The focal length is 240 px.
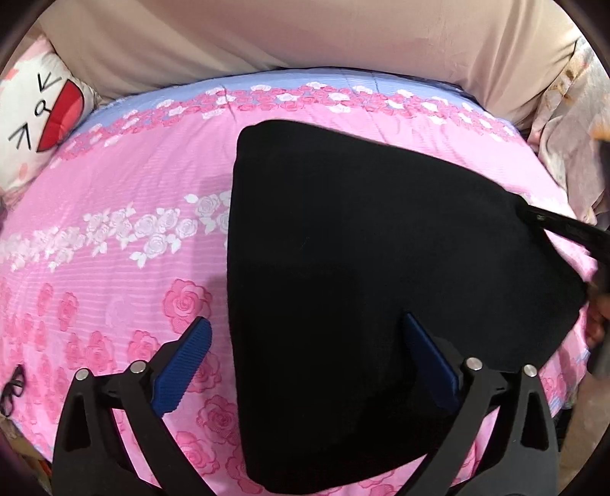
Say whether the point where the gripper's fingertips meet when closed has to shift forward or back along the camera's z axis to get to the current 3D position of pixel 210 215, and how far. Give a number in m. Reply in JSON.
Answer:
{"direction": "forward", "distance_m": 0.057}

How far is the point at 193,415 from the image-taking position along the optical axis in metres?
0.106

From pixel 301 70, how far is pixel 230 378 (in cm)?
54.0

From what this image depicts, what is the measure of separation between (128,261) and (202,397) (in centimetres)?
12.9

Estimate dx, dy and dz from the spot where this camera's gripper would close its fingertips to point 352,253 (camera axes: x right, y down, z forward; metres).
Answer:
(0.029, -0.032, 0.007)

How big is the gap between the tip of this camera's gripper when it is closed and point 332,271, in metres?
0.028

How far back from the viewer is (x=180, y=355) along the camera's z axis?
0.260 ft

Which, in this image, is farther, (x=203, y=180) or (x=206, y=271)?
(x=203, y=180)

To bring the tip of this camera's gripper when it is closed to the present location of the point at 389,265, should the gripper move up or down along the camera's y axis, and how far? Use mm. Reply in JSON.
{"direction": "up", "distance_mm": 25}

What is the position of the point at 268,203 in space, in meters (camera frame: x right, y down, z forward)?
(-0.023, -0.030, 0.150)

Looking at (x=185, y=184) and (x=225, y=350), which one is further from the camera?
(x=185, y=184)

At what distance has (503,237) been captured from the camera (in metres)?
0.162

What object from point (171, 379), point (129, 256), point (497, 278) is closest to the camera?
point (171, 379)

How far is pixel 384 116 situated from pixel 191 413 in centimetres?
41.5

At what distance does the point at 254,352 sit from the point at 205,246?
0.098 m

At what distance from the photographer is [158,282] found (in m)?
0.153

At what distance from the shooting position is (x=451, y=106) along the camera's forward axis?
0.379 metres

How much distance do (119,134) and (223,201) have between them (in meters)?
0.314

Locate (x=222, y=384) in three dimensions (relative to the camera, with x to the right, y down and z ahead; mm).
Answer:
(-50, 83, 120)

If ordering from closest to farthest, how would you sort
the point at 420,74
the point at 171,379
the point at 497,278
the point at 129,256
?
the point at 171,379 → the point at 497,278 → the point at 129,256 → the point at 420,74

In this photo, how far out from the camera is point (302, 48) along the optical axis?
334mm

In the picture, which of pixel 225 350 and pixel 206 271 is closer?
pixel 225 350

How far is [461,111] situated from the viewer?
1.239 feet

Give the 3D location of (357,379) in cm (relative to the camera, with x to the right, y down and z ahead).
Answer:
(2.7, 6.6, 10.4)

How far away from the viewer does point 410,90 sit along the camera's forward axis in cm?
39.2

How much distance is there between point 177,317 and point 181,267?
40 mm

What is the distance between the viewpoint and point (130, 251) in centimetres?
16.5
